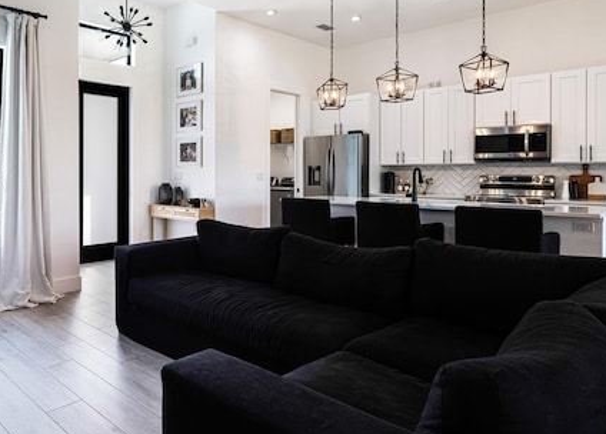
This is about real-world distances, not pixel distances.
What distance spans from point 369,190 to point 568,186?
8.07 ft

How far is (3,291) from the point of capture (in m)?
3.90

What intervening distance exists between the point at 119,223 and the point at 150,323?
140 inches

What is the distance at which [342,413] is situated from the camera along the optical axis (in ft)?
3.49

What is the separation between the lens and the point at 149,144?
619 centimetres

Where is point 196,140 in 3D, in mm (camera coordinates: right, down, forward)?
(-1465, -1057, 5875)

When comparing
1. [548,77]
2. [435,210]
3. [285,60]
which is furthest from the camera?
[285,60]

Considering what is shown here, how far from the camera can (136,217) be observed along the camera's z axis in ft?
20.0

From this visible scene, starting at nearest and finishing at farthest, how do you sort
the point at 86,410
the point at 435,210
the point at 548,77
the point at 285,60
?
the point at 86,410 < the point at 435,210 < the point at 548,77 < the point at 285,60

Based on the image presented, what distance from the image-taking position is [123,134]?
19.9ft

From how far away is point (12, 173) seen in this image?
3.87m

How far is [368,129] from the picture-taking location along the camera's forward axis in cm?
667

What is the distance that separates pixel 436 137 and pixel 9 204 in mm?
5230

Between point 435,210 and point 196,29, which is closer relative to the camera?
point 435,210

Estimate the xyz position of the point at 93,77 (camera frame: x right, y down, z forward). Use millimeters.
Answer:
(-2784, -1853, 5518)

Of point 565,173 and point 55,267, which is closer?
point 55,267

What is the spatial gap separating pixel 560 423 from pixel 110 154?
6.16m

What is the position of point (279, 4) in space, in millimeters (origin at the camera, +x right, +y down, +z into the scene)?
(-301, -2676, 5311)

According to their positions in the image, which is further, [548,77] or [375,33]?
[375,33]

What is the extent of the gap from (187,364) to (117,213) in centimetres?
539

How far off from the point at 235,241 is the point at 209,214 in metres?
2.50

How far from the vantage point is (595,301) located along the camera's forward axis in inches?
57.1

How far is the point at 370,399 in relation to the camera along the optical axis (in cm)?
156
